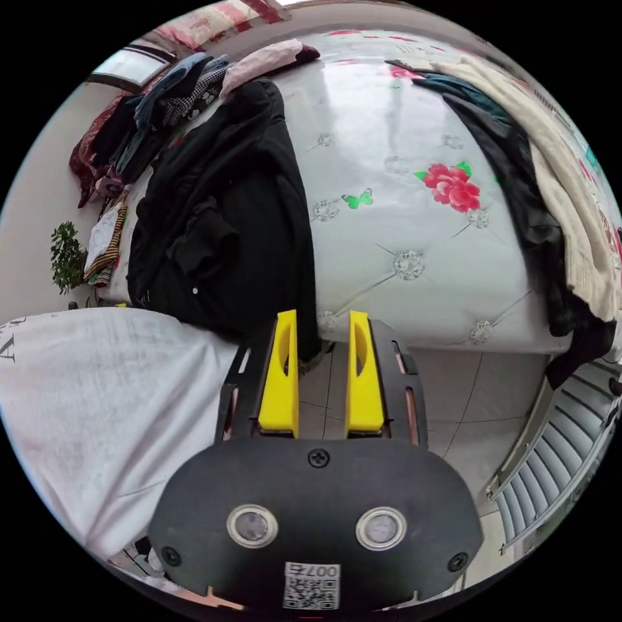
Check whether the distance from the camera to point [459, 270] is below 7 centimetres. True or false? false
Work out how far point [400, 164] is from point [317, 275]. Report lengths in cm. 18.2 centimetres
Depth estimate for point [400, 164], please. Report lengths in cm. 16.1 centimetres
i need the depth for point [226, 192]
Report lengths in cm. 22.6 centimetres
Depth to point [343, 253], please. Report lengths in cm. 19.3 centimetres
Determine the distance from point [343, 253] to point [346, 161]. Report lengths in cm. 13.1 centimetres
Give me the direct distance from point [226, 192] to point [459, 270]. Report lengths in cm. 33.6 centimetres
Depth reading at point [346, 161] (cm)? 18.2 centimetres
